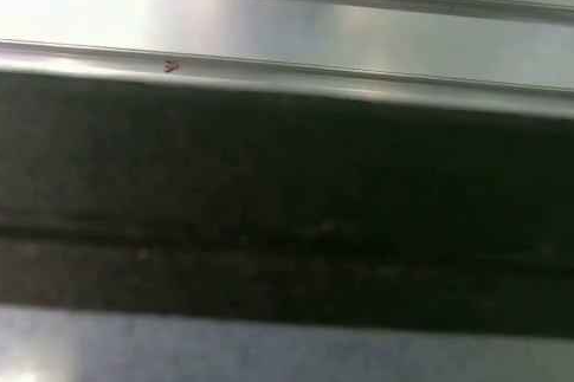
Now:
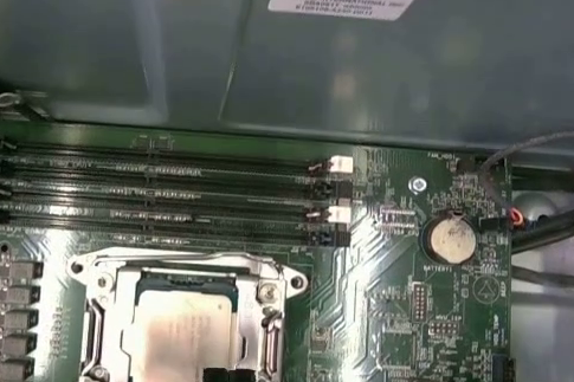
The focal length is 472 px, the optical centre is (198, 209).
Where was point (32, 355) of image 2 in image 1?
out of view
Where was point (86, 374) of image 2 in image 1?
out of view
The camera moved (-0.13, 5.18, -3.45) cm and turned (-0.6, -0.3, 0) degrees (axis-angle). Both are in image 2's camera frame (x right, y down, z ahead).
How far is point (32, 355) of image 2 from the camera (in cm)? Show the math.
Match in image 1: out of view, so can't triangulate
Estimated depth ≈ 19.6 cm
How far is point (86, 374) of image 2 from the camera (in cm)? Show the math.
Match in image 1: out of view, so can't triangulate
Estimated depth ≈ 19.2 cm
